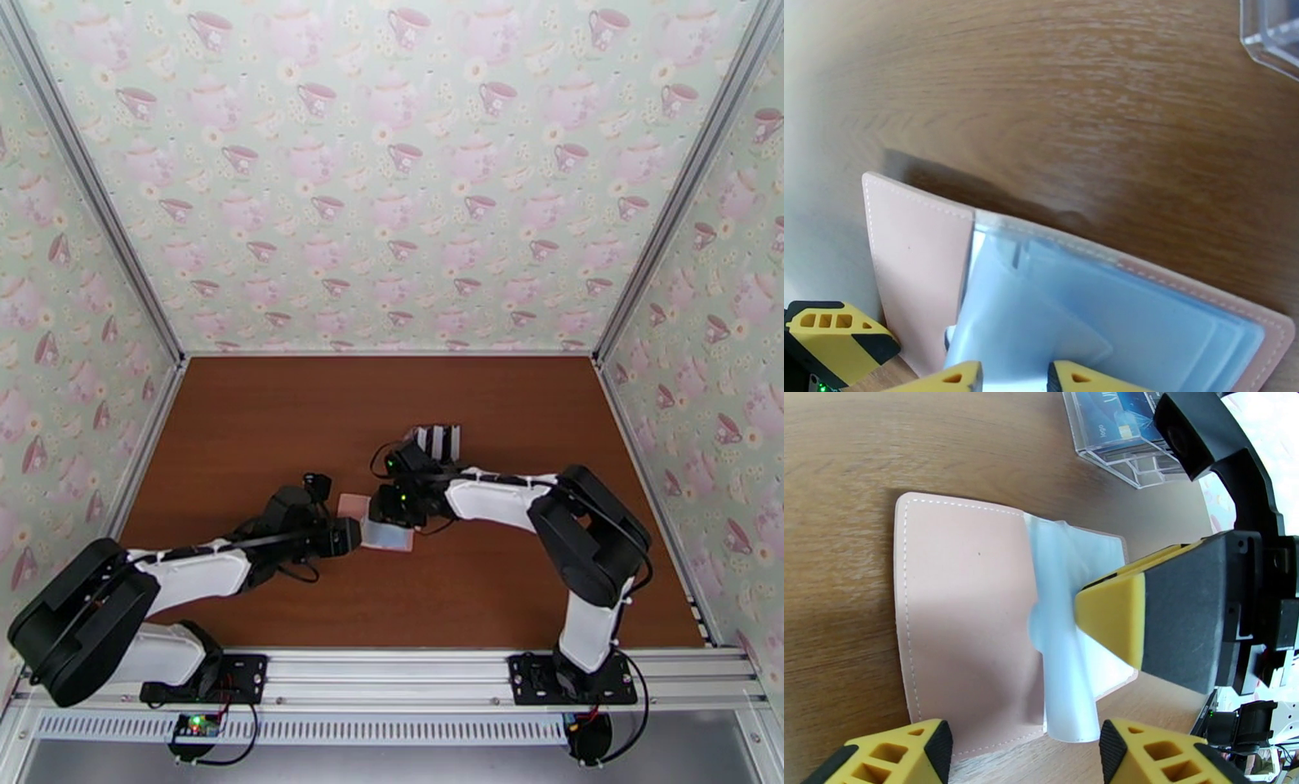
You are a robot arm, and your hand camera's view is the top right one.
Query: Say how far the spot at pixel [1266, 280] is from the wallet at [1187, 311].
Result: ~2.4 cm
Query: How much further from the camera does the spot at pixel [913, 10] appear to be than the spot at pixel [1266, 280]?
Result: ~3.8 cm
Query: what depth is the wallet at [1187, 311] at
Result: ~7.1 cm
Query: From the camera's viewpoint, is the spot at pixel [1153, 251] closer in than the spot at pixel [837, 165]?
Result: Yes
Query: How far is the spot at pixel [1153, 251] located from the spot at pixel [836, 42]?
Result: ~19.1 cm
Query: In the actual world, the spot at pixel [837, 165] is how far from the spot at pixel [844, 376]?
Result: ~12.4 cm
